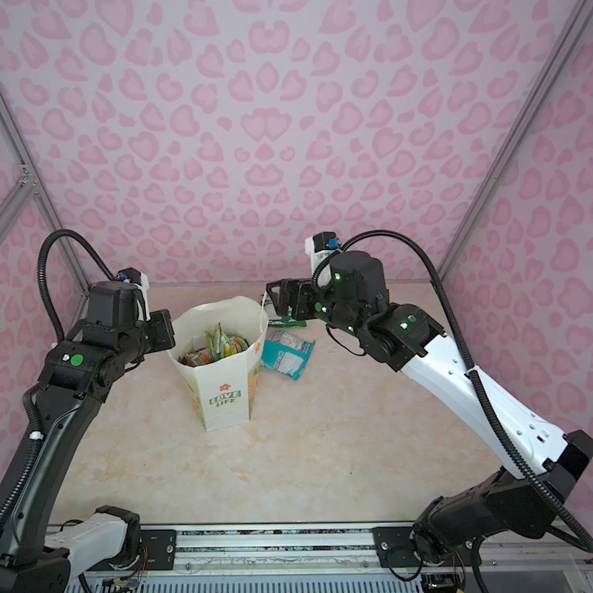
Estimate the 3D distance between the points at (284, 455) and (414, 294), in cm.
71.2
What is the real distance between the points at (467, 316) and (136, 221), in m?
1.04
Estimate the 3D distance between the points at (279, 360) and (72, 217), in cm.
71.6
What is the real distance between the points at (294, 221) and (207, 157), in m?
0.31
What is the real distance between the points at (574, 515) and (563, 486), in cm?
59.5
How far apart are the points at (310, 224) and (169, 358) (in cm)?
61.5
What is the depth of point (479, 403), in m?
0.43
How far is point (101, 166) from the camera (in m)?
0.95
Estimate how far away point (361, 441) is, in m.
0.90
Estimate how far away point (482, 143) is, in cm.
91.9
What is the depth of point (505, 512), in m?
0.46
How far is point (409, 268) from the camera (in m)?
1.23
